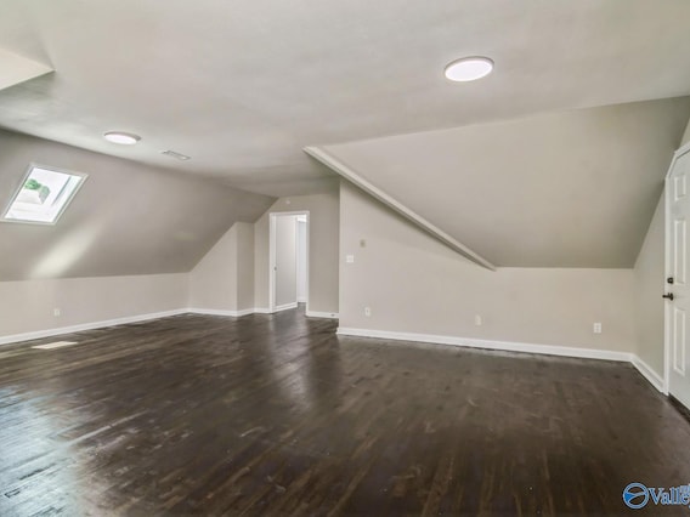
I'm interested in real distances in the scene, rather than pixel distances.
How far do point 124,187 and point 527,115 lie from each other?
15.3ft

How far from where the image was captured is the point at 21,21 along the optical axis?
179cm

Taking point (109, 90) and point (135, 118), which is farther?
point (135, 118)

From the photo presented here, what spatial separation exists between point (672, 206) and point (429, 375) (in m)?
2.51

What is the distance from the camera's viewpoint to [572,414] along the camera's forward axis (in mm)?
2877

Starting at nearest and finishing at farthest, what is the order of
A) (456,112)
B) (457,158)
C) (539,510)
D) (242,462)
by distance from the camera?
(539,510), (242,462), (456,112), (457,158)

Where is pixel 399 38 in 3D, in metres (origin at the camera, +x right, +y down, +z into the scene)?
(0.28, -1.17, 2.00)

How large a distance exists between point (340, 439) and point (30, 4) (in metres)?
2.82

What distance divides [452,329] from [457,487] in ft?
10.5

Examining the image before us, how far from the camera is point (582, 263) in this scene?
443cm

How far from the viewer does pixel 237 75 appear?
7.85 feet

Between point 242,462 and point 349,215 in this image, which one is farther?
point 349,215

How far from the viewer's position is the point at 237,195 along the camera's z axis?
253 inches

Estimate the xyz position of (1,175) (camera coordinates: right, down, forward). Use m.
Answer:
(-3.43, -0.83, 3.61)

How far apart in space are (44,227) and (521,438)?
5.48 meters

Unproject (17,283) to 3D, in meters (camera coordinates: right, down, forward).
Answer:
(-4.40, 0.33, 4.86)

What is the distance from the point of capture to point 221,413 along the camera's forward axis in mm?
2771

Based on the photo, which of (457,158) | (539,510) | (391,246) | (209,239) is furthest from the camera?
(209,239)

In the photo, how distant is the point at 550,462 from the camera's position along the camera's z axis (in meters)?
2.18

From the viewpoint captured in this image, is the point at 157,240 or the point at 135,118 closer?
the point at 135,118

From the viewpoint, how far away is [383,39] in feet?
6.60

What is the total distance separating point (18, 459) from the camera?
2105 mm

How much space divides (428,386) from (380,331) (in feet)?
6.33
